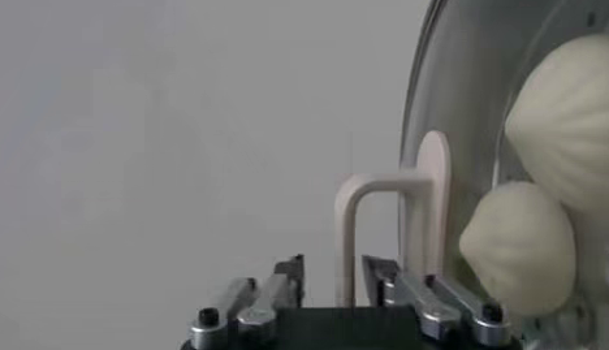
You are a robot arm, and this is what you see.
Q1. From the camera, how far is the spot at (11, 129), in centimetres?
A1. Around 49 centimetres

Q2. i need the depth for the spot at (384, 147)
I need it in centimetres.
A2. Around 49 centimetres

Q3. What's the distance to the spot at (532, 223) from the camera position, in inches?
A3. Around 9 inches

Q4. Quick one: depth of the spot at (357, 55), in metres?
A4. Around 0.48 metres

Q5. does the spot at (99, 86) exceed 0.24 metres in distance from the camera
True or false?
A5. True

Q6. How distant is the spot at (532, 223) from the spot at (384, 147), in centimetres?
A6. Around 27 centimetres

